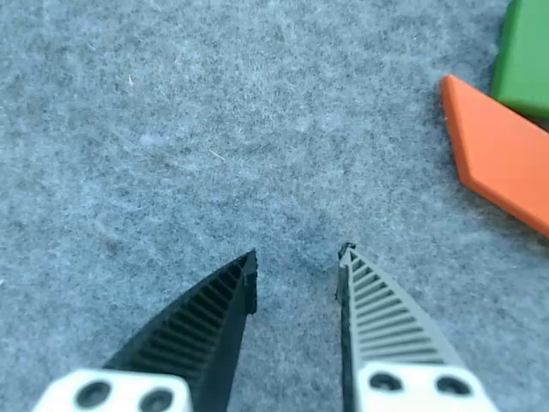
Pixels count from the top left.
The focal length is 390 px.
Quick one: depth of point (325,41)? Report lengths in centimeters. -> Approx. 13.2 cm.
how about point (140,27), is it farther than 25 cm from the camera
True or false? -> False.
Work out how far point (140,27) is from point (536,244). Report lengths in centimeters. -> Approx. 15.2 cm.
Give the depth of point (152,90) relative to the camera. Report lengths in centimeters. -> Approx. 13.6 cm.
